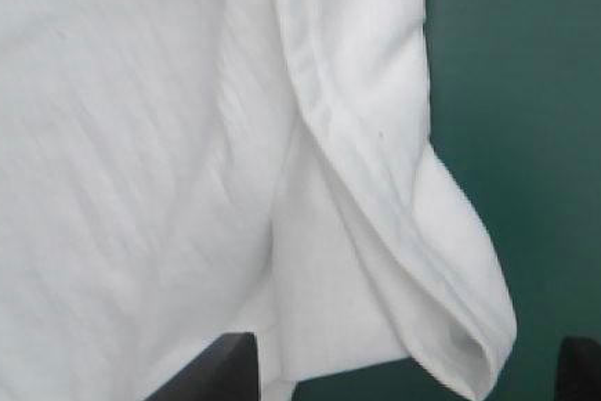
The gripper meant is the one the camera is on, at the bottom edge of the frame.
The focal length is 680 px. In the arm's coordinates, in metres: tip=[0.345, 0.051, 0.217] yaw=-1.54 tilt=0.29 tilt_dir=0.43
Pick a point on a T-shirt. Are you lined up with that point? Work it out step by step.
T-shirt: at (442, 306)
Where the gripper would land: (439, 268)
Gap right in the image: about 0.001 m
Gap up in the image: about -0.014 m
Image right, in the arm's axes = (cos(yaw), sin(yaw)) = (cos(-1.54), sin(-1.54)) = (0.031, -1.000)
Image up, in the arm's axes = (-sin(yaw), cos(yaw)) = (1.000, 0.031)
Move = gap right * image right + gap up * image up = 0.001 * (0.031, -1.000) + (-0.014) * (1.000, 0.031) = (-0.014, -0.001) m
New position = tip + move = (0.345, 0.051) + (-0.014, -0.001) = (0.331, 0.050) m
Length of the move = sqrt((-0.014)^2 + (-0.001)^2) = 0.014 m
Lined up (within 0.02 m)? 0.014 < 0.02, so yes
